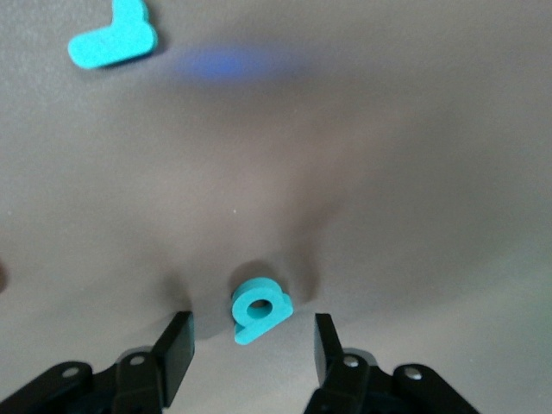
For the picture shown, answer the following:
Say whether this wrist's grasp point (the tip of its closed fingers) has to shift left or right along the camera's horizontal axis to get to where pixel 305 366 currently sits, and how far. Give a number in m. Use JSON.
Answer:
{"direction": "right", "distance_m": 0.026}

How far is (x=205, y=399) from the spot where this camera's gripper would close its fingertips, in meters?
0.055

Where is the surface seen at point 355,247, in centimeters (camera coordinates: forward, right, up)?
(15.0, 3.5, -1.8)

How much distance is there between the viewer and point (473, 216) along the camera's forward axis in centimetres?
15.1

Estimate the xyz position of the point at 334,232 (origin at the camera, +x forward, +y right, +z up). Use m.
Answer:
(0.146, 0.024, -0.010)

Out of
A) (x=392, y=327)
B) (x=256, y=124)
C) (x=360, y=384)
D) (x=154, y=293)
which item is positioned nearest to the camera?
(x=360, y=384)

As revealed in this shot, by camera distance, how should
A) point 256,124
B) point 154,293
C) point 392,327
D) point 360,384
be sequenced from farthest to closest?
1. point 392,327
2. point 154,293
3. point 256,124
4. point 360,384

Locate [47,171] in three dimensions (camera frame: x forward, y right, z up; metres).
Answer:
(0.120, -0.083, 0.013)

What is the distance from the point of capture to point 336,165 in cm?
13.3

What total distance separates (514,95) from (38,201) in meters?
0.187

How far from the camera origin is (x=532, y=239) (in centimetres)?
16.2

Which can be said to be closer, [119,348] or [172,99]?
[172,99]

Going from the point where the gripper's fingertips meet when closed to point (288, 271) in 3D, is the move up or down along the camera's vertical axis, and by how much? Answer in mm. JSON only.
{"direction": "up", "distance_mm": 31}

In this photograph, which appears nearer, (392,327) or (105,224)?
(105,224)

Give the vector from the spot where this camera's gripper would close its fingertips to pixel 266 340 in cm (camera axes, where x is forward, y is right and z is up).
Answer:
(0.3, 0.5, -0.6)

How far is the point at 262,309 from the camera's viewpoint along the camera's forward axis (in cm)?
15.3

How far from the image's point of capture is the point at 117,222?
0.131 m

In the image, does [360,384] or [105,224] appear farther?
[105,224]

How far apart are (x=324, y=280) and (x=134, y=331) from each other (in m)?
0.092

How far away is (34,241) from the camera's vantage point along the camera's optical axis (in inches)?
5.13

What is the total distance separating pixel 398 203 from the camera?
0.471 ft

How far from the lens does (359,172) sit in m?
0.135

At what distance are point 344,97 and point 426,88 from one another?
0.032m

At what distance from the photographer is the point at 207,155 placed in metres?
0.125

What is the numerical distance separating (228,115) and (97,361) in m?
0.134

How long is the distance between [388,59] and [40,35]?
0.376 feet
